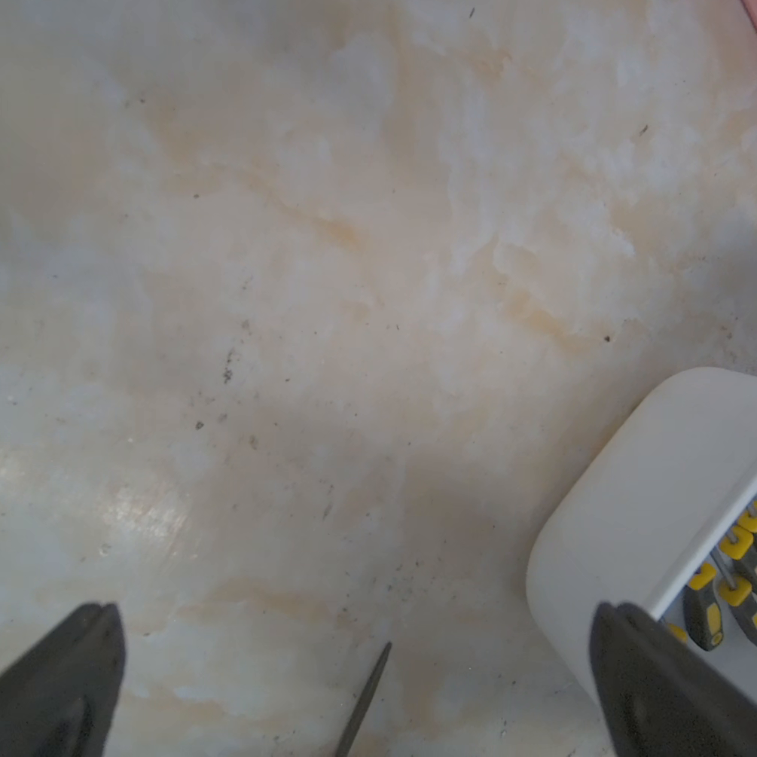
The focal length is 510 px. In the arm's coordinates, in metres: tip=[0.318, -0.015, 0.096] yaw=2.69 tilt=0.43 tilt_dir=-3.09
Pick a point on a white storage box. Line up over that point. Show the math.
White storage box: at (724, 431)
Where the gripper would land: (244, 419)
Offset right in the picture ≈ 0.170 m
Offset up in the picture ≈ -0.014 m
Picture right, in the arm's axes = (cos(yaw), sin(yaw)) = (cos(2.69), sin(2.69)) = (-0.900, 0.436)
Picture up, in the arm's axes = (-sin(yaw), cos(yaw)) = (-0.436, -0.900)
Move = offset right · picture right + offset up · picture up = 0.170 · (-0.900, 0.436) + (-0.014) · (-0.436, -0.900) = (-0.147, 0.087) m
New position = tip + move = (0.318, -0.015) + (-0.147, 0.087) = (0.171, 0.072) m
Distance to move = √((-0.147)² + 0.087²) = 0.171 m
Already lined up (within 0.02 m)? 0.171 ≥ 0.02, so no
